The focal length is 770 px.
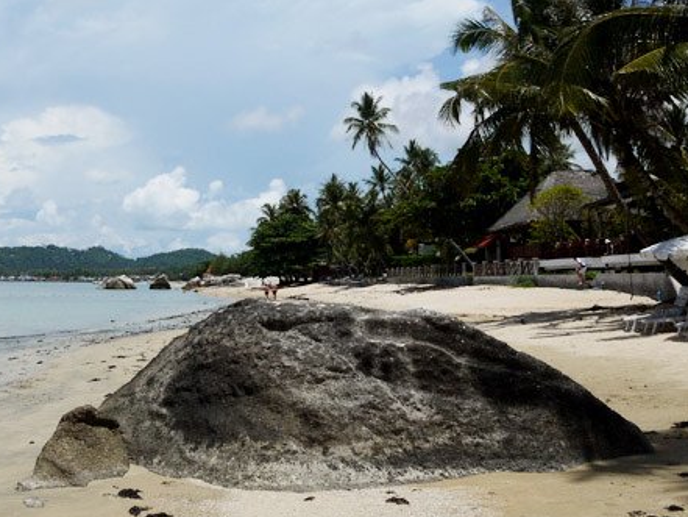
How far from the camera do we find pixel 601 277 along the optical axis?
31.4 metres

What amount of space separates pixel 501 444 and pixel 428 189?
48.6 metres

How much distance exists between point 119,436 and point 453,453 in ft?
9.78

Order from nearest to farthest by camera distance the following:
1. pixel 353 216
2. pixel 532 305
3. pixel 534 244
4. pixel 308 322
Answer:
pixel 308 322 → pixel 532 305 → pixel 534 244 → pixel 353 216

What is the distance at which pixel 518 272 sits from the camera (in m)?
39.3

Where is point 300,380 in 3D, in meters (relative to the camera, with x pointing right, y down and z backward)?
(-0.38, 1.05, -6.66)

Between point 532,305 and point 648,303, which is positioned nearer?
point 648,303

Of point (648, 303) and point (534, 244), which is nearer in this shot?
point (648, 303)

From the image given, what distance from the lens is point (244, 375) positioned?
22.2 feet

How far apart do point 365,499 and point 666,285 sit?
23381 mm

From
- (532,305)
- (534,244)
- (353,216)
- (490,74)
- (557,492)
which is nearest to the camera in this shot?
(557,492)

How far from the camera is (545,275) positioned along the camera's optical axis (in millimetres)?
35974

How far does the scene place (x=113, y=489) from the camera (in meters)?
6.05

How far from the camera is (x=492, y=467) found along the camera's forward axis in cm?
627

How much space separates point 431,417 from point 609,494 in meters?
1.52

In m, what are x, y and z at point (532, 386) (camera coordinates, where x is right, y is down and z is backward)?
(1.62, 1.10, -6.74)

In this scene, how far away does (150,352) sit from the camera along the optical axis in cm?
2034

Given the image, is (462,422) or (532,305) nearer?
(462,422)

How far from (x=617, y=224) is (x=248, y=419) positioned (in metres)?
31.3

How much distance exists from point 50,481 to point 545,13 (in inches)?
978

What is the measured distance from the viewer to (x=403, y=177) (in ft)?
244

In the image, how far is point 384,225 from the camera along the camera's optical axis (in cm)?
6636

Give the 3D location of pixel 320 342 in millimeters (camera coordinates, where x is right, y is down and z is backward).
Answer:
(-212, 758, -6951)
